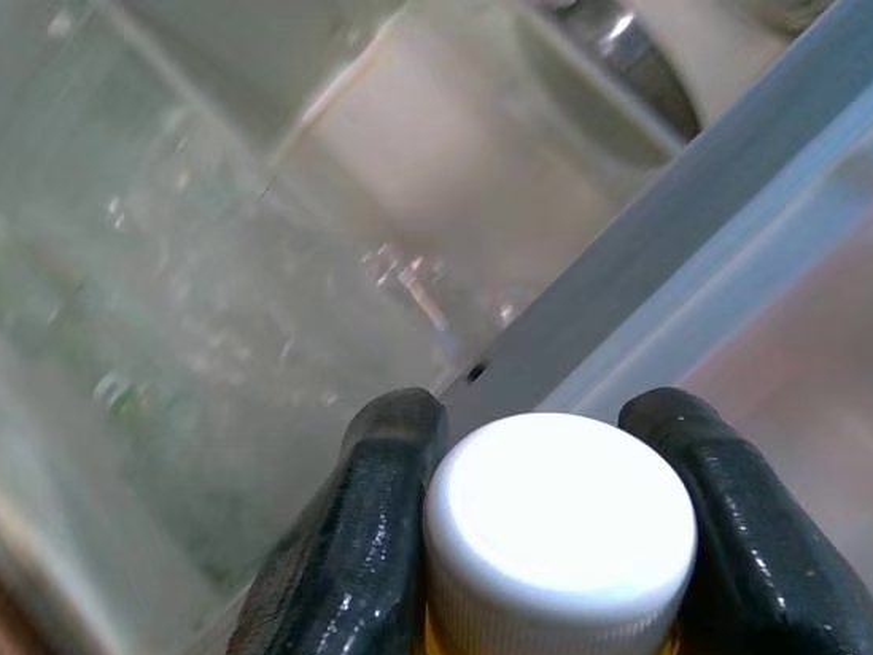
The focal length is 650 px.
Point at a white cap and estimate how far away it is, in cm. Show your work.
Position in the image: (560, 525)
Edge pixels: (424, 520), (676, 604)
Size in pixels = sqrt((676 - 424)^2 + (604 - 520)^2) = 266 px
Actual size: about 2.6 cm
Distance = focal length * actual size / size in pixels = 650 * 2.6 / 266 = 6.4 cm
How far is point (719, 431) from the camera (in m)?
0.076
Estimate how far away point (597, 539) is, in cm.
6.3
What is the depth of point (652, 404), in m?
0.088
